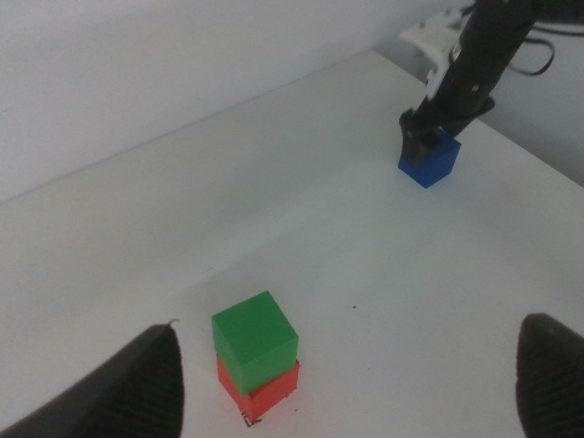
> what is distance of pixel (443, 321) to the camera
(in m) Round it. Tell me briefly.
Estimated at 0.57 m.
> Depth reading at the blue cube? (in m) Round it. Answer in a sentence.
I'd say 0.65 m.
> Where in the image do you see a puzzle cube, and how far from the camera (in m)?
No puzzle cube in view, so I can't say.
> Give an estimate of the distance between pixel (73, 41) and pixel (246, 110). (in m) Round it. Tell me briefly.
Looks like 0.26 m.
